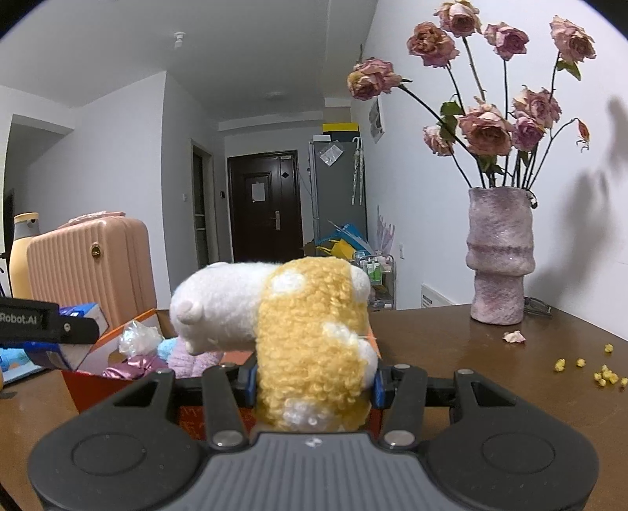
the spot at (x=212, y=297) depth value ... 13.8 cm.
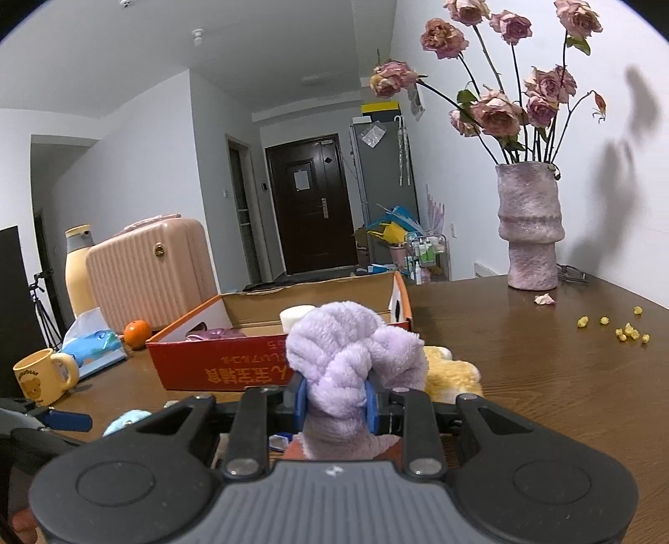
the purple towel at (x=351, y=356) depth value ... 12.8 cm.
